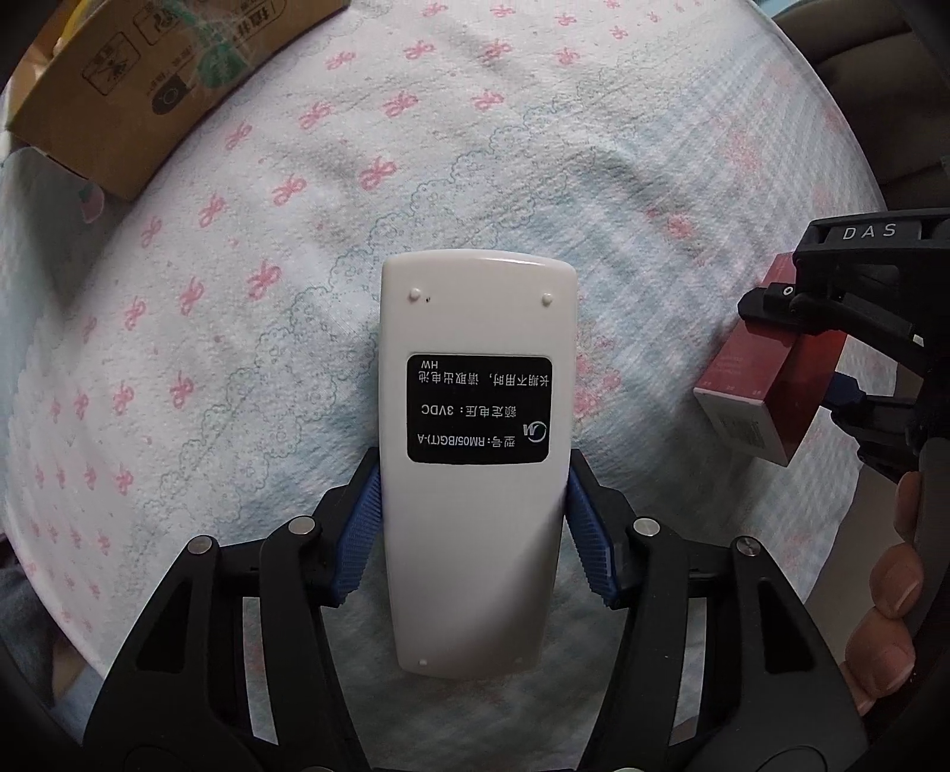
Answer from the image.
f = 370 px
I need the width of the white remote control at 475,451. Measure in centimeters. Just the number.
5.5
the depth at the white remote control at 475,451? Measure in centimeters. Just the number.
10.1
